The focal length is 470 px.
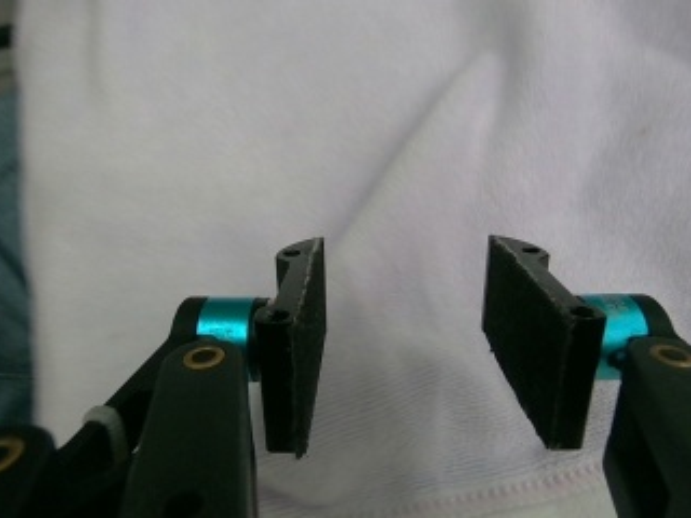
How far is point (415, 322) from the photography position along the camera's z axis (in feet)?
0.464

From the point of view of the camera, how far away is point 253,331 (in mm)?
79

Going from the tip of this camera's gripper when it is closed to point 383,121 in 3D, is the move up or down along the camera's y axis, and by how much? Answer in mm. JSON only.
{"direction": "up", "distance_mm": 60}

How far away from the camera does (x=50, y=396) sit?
0.138 m

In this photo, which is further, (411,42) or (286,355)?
(411,42)

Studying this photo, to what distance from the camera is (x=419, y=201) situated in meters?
0.163

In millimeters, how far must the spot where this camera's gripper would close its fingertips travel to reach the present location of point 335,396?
40

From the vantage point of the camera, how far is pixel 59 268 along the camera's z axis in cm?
15.8

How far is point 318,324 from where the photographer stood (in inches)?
3.72

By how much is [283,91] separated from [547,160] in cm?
10.7

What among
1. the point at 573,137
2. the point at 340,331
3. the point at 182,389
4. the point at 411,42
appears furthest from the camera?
the point at 411,42

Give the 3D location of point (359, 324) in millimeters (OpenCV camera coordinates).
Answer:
(4, 20, 142)

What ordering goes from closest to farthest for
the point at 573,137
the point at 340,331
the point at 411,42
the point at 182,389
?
the point at 182,389 < the point at 340,331 < the point at 573,137 < the point at 411,42

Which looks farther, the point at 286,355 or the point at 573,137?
the point at 573,137

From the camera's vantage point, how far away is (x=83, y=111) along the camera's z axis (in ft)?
0.639

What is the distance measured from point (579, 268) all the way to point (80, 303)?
158 mm

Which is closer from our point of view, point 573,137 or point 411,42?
point 573,137

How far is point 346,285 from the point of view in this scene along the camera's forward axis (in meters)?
0.149

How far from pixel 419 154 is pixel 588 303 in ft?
0.346

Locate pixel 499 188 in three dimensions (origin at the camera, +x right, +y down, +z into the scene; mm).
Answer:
(55, -25, 164)

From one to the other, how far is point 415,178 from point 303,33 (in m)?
0.096

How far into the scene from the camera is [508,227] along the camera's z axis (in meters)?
0.157

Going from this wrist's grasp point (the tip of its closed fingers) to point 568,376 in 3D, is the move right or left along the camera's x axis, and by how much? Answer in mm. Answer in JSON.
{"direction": "right", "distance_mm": 23}

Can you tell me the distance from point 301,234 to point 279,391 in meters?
0.090

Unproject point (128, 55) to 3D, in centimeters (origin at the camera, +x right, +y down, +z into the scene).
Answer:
(-9.7, -9.1, 21.1)

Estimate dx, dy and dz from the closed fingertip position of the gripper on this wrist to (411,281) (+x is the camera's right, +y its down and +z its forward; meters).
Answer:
(0.009, 0.001, 0.036)

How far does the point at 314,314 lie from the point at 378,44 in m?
0.158
